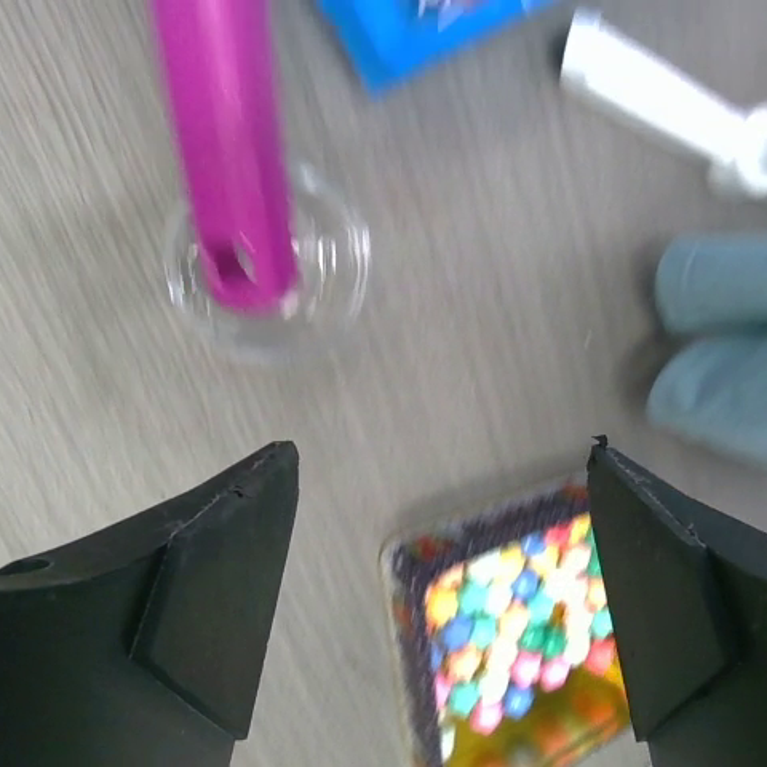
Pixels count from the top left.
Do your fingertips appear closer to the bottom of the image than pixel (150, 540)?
No.
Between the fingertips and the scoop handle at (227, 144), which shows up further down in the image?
In the image, the fingertips appear further down.
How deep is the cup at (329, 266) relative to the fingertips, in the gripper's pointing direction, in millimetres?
It's 175 mm.
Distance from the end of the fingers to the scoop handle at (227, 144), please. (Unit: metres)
The scoop handle at (227, 144) is 0.090 m away.
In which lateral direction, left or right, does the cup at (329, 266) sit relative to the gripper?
From what I can see, left.
